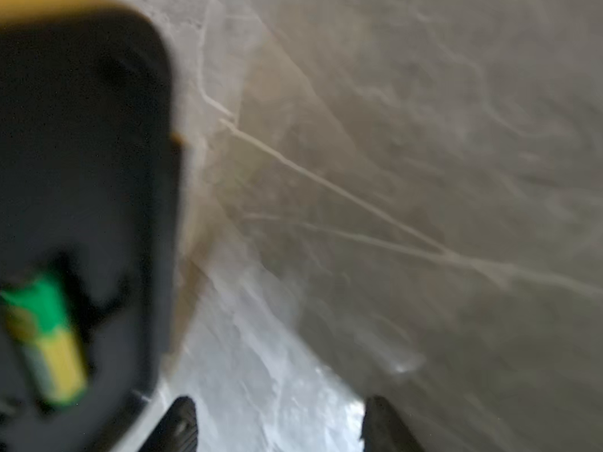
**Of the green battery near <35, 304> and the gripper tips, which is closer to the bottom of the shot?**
The gripper tips.

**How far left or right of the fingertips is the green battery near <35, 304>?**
Left by 5.0 centimeters.

